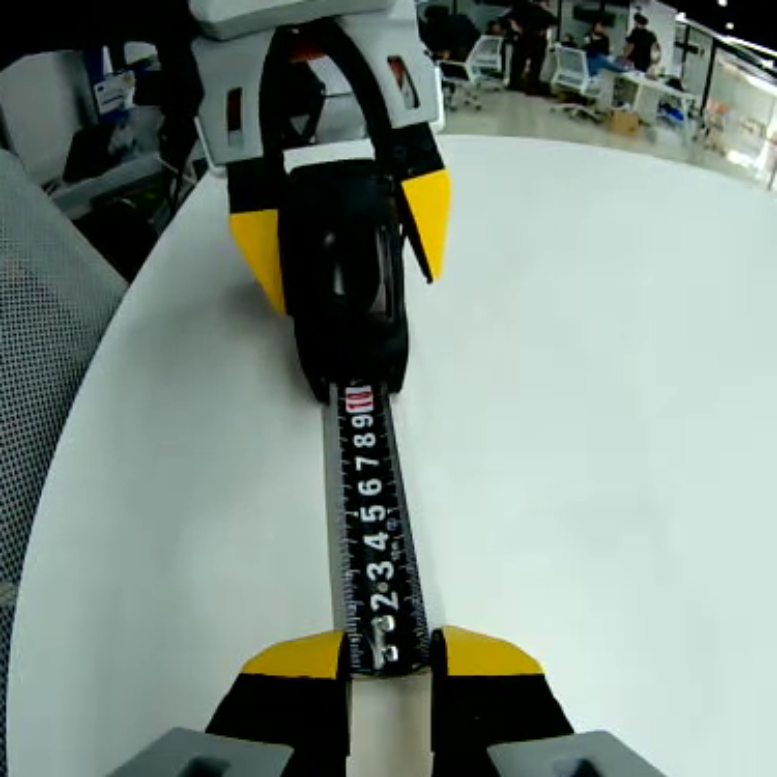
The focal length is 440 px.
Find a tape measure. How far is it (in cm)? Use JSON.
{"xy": [380, 572], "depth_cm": 12.8}
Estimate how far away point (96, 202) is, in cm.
88.7
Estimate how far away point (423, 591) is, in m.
0.136
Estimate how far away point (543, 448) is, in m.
0.169
